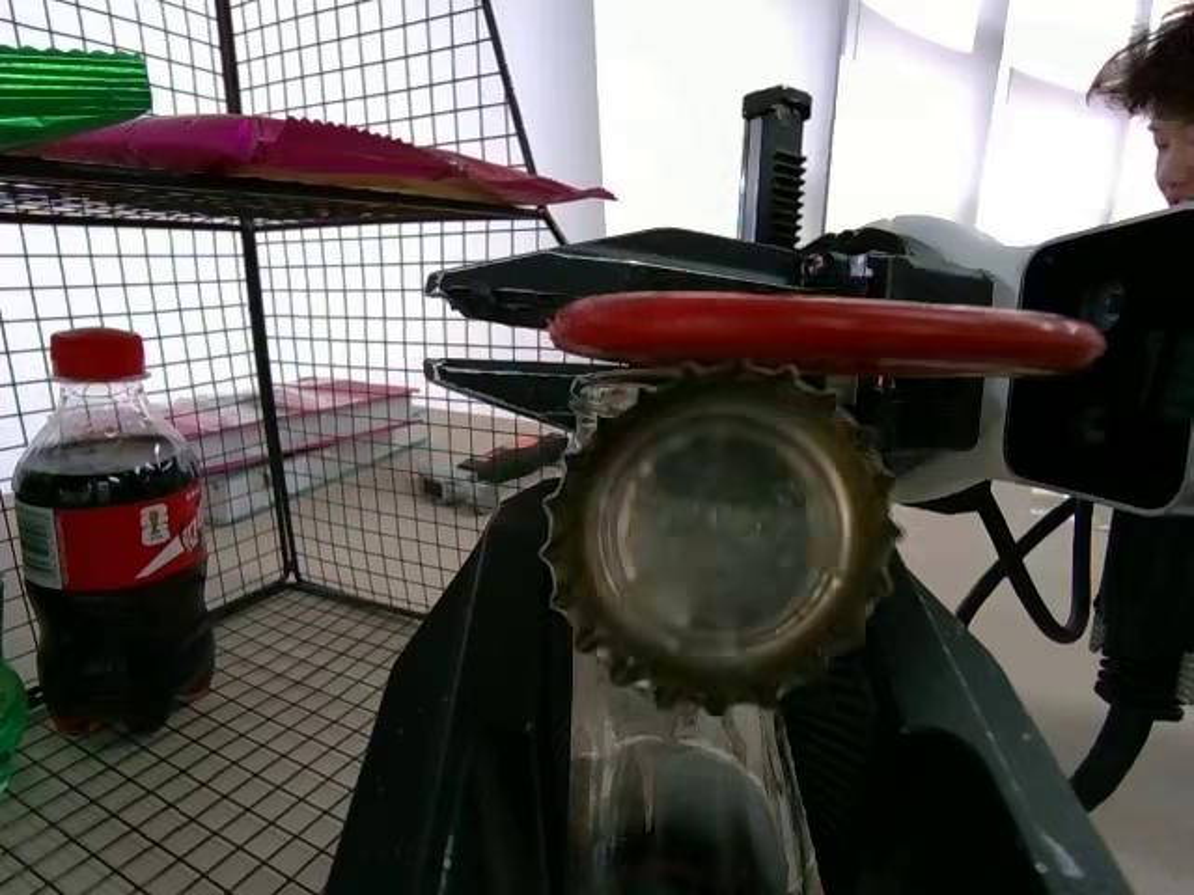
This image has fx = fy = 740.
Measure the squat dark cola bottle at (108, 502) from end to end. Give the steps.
Real size ≈ 15.6 cm
Endpoints: (91, 328), (131, 729)
Size in pixels = √((131 - 91)² + (729 - 328)²) = 403 px
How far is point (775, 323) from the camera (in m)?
0.06
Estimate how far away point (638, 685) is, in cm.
6.3
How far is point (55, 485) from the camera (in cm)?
25.3
